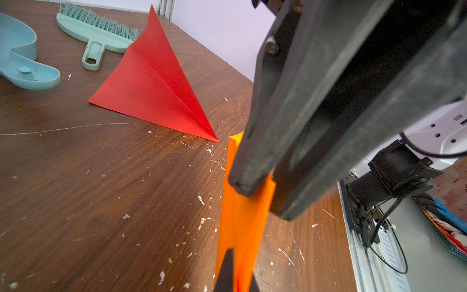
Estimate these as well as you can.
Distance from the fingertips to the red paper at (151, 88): 29.6 cm.
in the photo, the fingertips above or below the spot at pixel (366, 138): Below.
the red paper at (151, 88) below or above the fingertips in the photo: Above.
